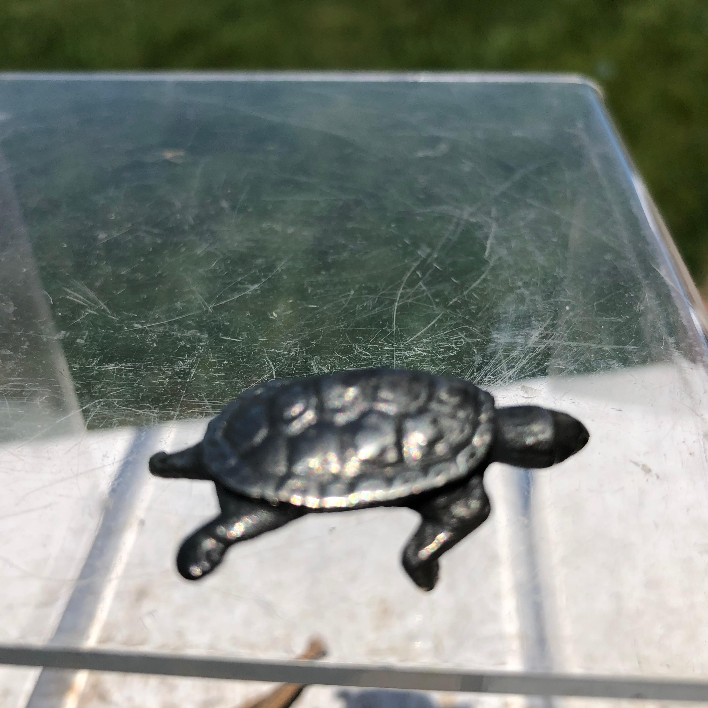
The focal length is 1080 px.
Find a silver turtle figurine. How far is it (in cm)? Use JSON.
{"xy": [362, 457], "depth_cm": 8.4}
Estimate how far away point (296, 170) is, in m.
0.123
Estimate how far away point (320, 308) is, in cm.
10.1
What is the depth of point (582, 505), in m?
0.084
